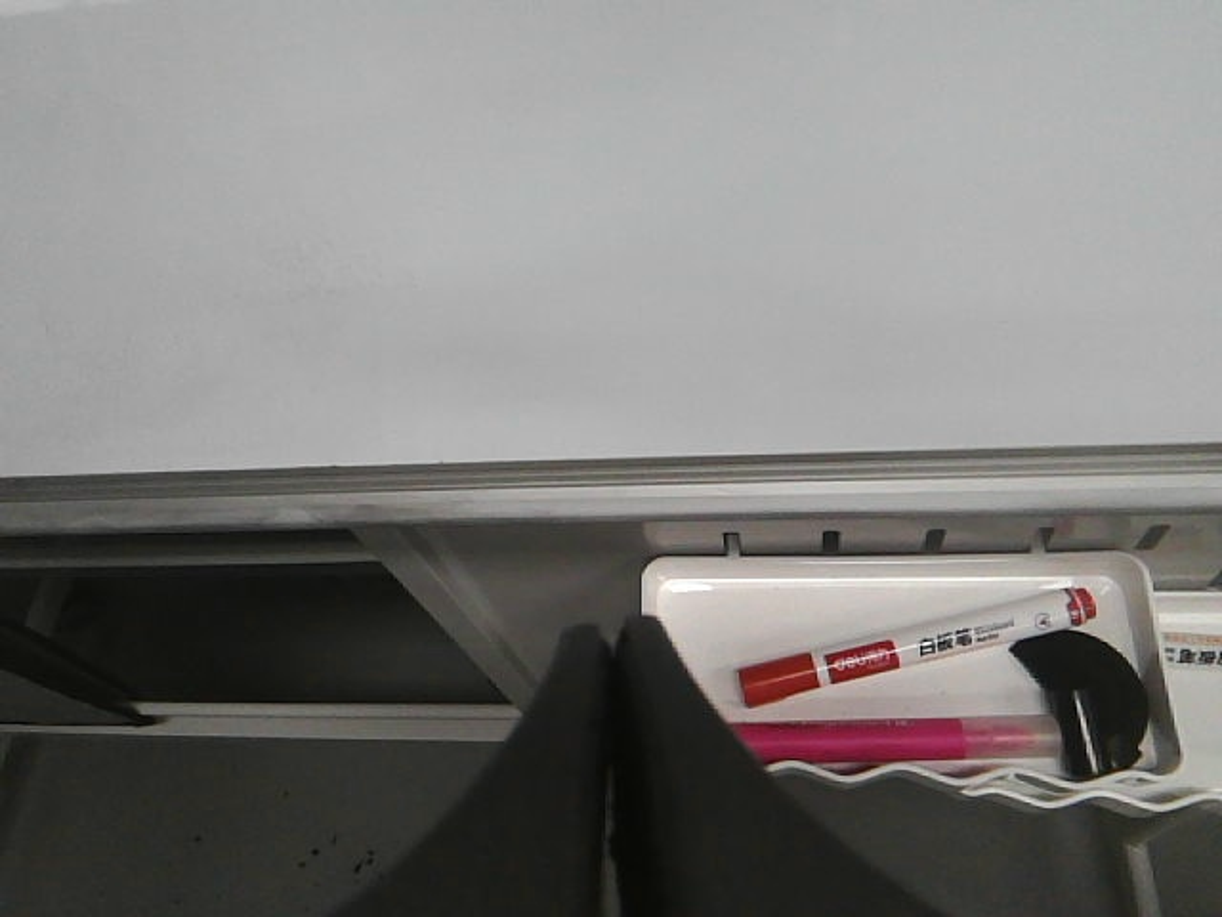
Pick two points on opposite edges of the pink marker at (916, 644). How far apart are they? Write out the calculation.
Real size ≈ 14.5 cm
Edges: (740, 688), (1094, 600)
Size in the image = √((1094 − 740)² + (688 − 600)²) = 365 px
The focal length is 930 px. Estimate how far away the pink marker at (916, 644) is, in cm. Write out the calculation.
Distance = focal length × real size / size in the image = 930 × 14.5 / 365 = 36.9 cm
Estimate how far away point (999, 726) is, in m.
0.365
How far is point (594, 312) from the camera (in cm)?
24.7
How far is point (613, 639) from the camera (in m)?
0.479
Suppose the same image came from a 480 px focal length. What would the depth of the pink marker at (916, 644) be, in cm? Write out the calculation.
Distance = focal length × real size / size in the image = 480 × 14.5 / 365 = 19.1 cm
